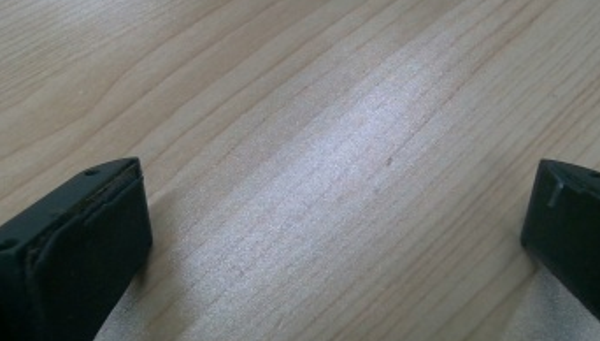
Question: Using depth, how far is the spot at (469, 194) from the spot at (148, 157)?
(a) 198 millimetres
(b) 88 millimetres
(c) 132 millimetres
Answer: (b) 88 millimetres

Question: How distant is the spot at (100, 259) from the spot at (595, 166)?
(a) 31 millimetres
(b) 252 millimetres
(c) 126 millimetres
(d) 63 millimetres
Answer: (c) 126 millimetres

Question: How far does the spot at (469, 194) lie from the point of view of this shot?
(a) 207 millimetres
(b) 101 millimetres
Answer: (b) 101 millimetres

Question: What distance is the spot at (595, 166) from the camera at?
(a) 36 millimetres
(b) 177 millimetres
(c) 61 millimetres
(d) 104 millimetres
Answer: (d) 104 millimetres

